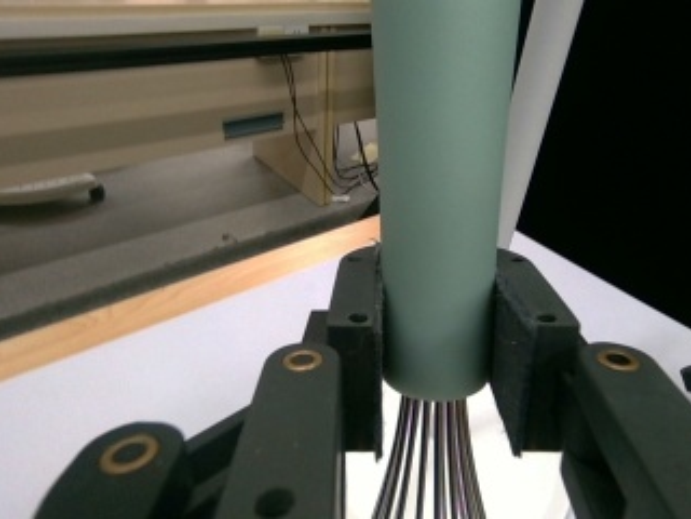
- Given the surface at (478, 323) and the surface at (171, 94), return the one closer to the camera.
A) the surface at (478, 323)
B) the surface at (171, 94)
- A
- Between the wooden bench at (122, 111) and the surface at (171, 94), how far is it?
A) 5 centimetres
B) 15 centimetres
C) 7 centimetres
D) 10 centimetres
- B
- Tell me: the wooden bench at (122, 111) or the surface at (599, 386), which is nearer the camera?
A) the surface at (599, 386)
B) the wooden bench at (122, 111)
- A
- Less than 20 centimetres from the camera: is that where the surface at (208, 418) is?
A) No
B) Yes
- A
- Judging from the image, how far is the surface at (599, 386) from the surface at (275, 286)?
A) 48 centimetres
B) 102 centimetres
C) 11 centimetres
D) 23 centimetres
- A
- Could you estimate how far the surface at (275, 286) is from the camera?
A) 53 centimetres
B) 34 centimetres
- A
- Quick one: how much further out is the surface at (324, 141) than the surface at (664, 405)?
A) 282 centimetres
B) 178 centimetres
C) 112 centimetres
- B
